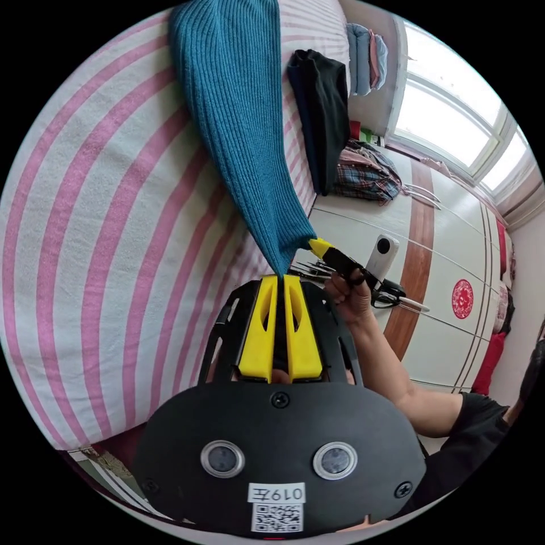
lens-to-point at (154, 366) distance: 14 centimeters
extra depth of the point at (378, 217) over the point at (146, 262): 90 centimeters
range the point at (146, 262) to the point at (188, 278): 6 centimeters
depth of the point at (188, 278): 16 centimeters
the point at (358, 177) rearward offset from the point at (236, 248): 71 centimeters
